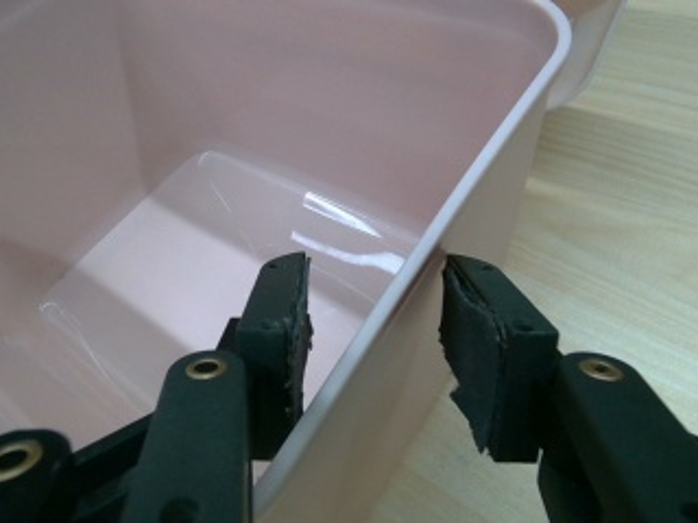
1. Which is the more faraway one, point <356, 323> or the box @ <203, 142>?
The box @ <203, 142>.
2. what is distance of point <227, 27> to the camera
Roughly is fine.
Around 22 centimeters.
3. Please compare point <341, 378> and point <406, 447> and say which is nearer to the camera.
Point <341, 378>.
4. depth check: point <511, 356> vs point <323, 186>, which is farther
Point <323, 186>.
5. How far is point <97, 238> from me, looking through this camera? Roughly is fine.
Around 27 centimeters.
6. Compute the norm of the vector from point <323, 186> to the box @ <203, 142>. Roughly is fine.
Around 9 centimeters.
